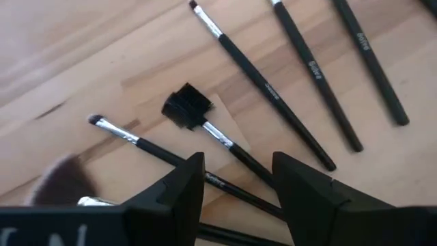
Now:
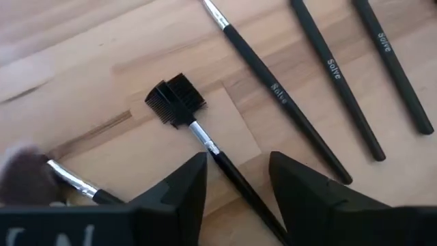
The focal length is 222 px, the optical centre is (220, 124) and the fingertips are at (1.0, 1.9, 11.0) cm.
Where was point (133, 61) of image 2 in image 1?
[140, 74]
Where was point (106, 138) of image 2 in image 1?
[121, 142]
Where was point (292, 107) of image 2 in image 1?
[281, 105]
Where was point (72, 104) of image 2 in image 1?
[91, 116]
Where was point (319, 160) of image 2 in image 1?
[307, 152]
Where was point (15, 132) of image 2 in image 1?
[48, 143]
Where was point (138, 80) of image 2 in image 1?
[145, 91]
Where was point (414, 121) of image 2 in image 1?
[392, 113]
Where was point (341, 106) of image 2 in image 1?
[323, 104]
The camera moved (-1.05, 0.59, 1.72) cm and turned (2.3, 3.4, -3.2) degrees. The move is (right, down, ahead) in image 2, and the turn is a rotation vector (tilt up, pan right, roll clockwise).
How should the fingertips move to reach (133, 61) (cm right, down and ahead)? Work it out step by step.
In image 1: (140, 74)
Lens distortion: small
With the camera's turn undone = (140, 74) rotated by (-2.3, -3.4, 3.2) degrees = (128, 77)
Shift in y = 77 - 61 = 16 px
Pixels from centre = 77 - 124 = -47 px
Depth = (focal length · move down - pixels from centre · move ahead) / shift = (222 · 0.59 - (-47) · 1.72) / 16 = (130.98 - (-80.84)) / 16 = 211.82 / 16 = 13.2 cm
Right of the camera = (x - centre x) · depth / focal length = (133 - 220) · 13.2 / 222 = -5.2 cm
Down from the camera = (y - centre y) · depth / focal length = (61 - 124) · 13.2 / 222 = -3.7 cm
From the fingertips = (right, down, depth) - fingertips = (-5.2, -3.7, 13.2) - (1.0, 1.9, 11.0) = (-6.2, -5.6, 2.2) cm
Would closing now pinch that exact spot? no
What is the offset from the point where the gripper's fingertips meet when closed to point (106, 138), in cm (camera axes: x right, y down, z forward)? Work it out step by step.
In image 1: (121, 142)
Lens distortion: small
With the camera's turn undone = (121, 142) rotated by (-2.3, -3.4, 3.2) degrees = (103, 146)
Shift in y = 146 - 138 = 8 px, too small to triangulate
Depth by eye ≈ 11.3 cm
Right of the camera = (x - centre x) · depth / focal length = (106 - 220) · 11.3 / 222 = -5.8 cm
Down from the camera = (y - centre y) · depth / focal length = (138 - 124) · 11.3 / 222 = 0.7 cm
From the fingertips = (right, down, depth) - fingertips = (-5.8, 0.7, 11.3) - (1.0, 1.9, 11.0) = (-6.8, -1.2, 0.3) cm
Would closing now pinch that exact spot? no
